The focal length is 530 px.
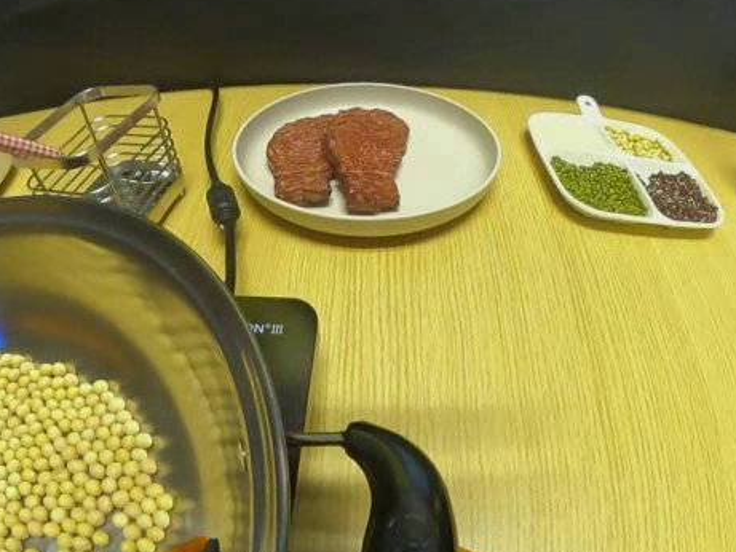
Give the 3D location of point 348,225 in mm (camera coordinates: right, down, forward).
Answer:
(-12, -36, 321)

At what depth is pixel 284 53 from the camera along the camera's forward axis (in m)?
0.478

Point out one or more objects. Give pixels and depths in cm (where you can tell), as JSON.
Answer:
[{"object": "black induction cooktop", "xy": [276, 345]}, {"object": "desk", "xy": [636, 417], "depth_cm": 25.2}]

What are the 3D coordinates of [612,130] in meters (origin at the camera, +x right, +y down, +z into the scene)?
(0.245, -0.169, 0.450)

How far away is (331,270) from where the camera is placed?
330 millimetres

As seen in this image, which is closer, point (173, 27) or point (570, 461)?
point (570, 461)

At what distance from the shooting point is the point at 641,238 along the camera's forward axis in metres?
0.358

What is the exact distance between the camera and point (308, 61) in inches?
19.16

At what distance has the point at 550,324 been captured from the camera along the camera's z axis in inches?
11.79

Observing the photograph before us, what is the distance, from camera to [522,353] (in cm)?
28.5

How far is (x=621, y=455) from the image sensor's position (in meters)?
0.236

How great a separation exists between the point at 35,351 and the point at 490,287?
26.1 cm

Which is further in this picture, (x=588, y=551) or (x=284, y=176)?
(x=284, y=176)

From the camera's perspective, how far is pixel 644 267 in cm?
33.5

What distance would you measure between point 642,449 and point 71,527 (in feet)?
0.912

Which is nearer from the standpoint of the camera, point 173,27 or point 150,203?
point 150,203

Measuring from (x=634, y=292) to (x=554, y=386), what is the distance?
110mm

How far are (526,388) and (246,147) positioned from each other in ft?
0.947
